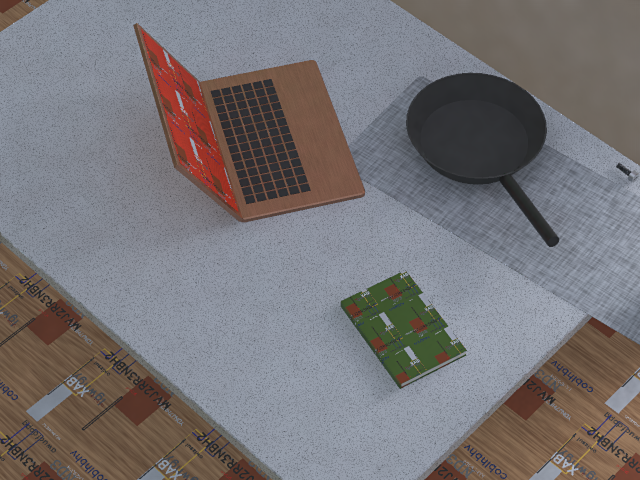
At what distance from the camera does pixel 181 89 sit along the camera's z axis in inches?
102.11

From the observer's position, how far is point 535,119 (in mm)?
2643

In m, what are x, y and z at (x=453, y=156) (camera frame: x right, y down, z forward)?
(0.228, -0.143, 2.625)

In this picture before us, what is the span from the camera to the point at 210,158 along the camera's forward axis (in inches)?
100.03

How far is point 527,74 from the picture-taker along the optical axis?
128.84 inches

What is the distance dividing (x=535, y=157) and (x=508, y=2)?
700 millimetres

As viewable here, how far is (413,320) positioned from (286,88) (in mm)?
535

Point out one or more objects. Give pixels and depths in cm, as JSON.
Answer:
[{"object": "pan", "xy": [480, 134], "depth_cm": 265.6}, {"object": "book", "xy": [403, 329], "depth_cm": 239.9}]

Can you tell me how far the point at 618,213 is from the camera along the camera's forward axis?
8.394 ft

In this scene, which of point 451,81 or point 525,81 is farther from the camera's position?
point 525,81

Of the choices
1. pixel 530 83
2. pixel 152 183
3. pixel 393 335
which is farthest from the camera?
pixel 530 83

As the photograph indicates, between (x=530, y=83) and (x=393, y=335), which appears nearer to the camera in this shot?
(x=393, y=335)

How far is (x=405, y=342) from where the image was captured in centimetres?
238.4

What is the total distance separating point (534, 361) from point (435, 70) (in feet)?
2.064

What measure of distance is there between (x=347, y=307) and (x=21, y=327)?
3.681ft

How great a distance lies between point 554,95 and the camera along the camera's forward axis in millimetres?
3249

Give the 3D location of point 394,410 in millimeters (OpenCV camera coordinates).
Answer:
(113, 258, 2327)

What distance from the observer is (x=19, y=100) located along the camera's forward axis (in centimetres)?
270.1
